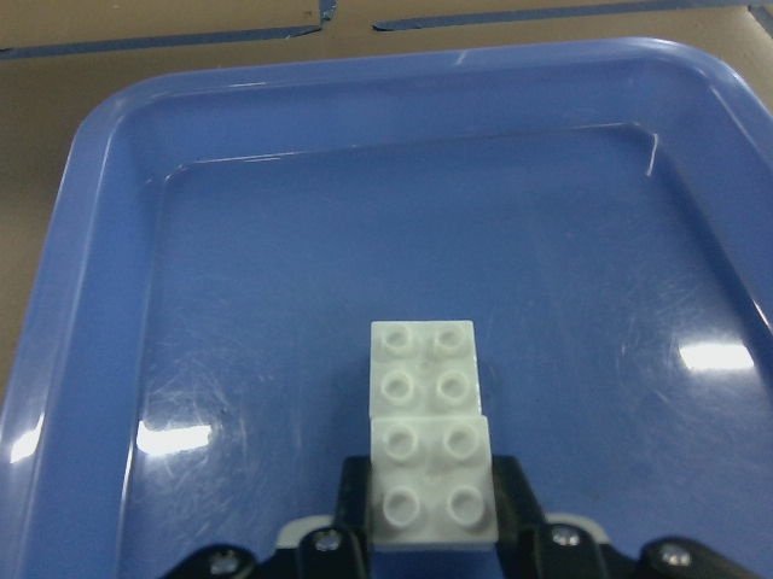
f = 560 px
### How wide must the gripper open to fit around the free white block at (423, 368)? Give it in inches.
about 1.2 in

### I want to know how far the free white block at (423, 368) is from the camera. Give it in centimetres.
about 16.8 cm

